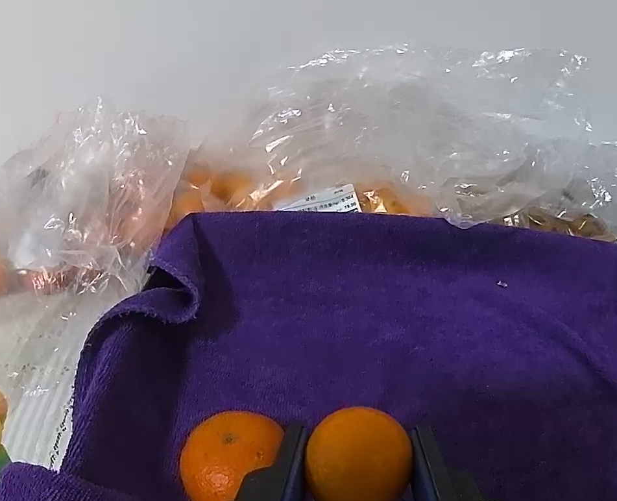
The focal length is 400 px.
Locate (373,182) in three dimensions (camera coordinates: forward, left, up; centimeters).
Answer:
(27.6, -4.4, 4.9)

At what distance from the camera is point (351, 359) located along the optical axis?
18.5cm

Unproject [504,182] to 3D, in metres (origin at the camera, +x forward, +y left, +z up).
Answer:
(0.266, -0.140, 0.055)

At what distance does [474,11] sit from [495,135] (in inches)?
4.65

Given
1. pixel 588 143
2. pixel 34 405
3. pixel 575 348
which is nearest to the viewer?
pixel 34 405

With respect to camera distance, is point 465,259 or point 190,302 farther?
point 465,259

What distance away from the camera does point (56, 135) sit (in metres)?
0.242

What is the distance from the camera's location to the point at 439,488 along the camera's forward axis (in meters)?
0.073

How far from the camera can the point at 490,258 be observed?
0.243 m

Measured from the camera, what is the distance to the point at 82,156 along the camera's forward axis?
240mm

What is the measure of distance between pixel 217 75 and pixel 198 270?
0.185 meters

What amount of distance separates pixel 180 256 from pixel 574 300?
24.6cm

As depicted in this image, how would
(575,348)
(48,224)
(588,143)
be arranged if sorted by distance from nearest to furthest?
(575,348)
(48,224)
(588,143)

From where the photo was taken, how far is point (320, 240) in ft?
0.799

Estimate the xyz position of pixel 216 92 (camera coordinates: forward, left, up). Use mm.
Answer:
(313, 79, 135)

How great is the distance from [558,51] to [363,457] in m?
0.302

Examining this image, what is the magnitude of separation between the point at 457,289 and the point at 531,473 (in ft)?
0.415

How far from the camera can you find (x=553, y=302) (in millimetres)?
223

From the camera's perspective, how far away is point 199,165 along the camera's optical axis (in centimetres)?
27.8

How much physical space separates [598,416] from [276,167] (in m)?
0.247

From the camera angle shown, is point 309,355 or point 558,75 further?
point 558,75

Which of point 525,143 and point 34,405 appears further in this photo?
point 525,143

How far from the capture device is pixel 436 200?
256 mm
